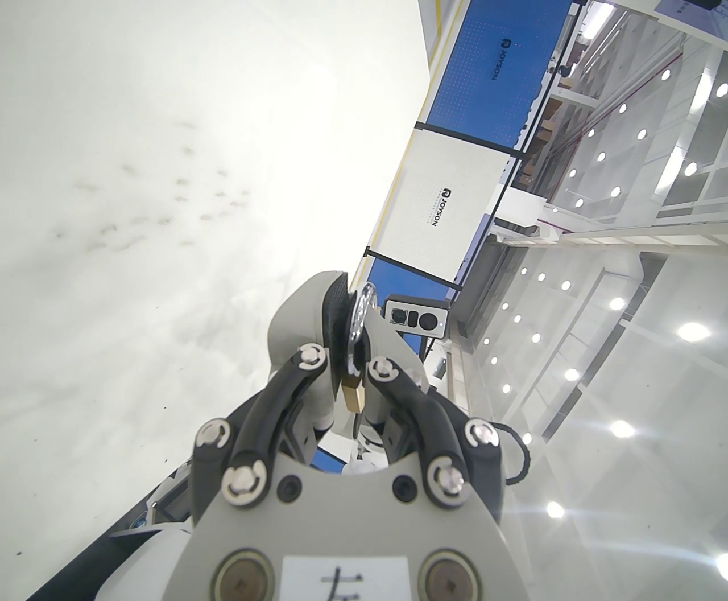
1. How far away from the viewer does the point at 449,505 sit? Round it. Answer in a sentence.
The point at 449,505 has a depth from the camera of 2 inches.
2. depth from camera for the point at 615,168
Round it. Answer in a sentence.
The range from the camera to the point at 615,168 is 181 inches.
3. Tell me which of the point at 239,377 and the point at 485,147 is more distant from the lens. Answer in a sentence.
Of the two, the point at 239,377 and the point at 485,147, the farther is the point at 485,147.
